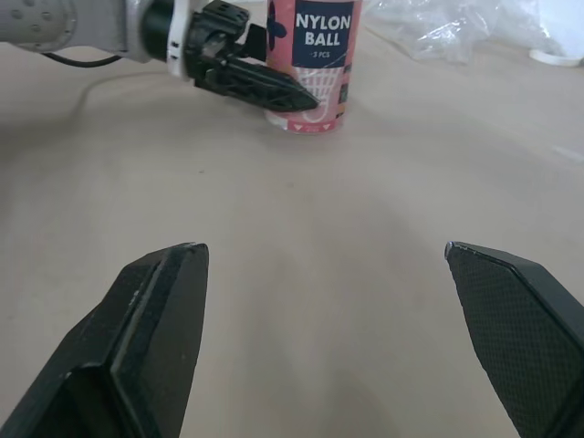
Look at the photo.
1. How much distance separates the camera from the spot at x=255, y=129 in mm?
283 millimeters
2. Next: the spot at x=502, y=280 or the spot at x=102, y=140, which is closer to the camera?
The spot at x=502, y=280
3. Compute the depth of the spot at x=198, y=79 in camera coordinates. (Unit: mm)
264 millimeters
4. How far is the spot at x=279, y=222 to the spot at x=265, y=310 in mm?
60 millimeters
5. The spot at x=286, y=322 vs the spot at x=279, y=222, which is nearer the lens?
The spot at x=286, y=322
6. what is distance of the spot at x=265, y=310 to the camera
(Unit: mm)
157 millimeters
